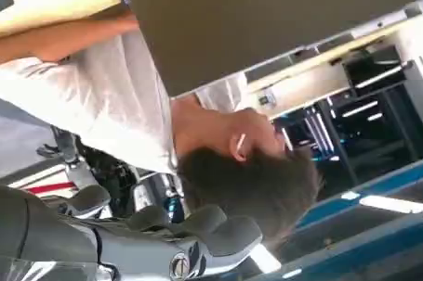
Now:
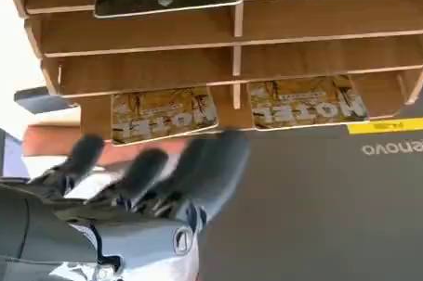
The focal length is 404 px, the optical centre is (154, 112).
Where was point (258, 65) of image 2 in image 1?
out of view
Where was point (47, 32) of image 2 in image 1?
out of view
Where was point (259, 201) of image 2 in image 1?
[192, 11]
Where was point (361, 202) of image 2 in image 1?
out of view
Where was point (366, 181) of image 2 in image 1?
out of view
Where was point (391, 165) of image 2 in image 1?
out of view
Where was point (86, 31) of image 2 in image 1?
out of view
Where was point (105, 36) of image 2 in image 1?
out of view
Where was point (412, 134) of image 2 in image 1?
out of view
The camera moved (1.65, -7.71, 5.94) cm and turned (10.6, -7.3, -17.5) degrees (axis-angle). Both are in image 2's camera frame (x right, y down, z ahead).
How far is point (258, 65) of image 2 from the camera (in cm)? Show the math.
Same point in image 1: out of view, so can't triangulate
Estimated depth ≈ 21.9 cm
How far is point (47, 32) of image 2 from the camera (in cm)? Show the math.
Same point in image 1: out of view, so can't triangulate
Estimated depth ≈ 21.2 cm
